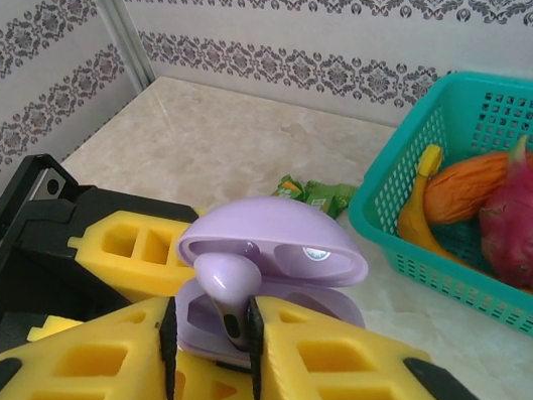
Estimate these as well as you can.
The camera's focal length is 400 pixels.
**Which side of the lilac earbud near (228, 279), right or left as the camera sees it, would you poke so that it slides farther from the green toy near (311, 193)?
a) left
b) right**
b

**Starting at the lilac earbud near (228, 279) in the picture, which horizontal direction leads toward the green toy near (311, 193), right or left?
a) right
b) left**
a

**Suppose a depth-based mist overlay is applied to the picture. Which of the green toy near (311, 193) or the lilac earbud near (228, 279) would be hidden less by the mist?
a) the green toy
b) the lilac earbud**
b

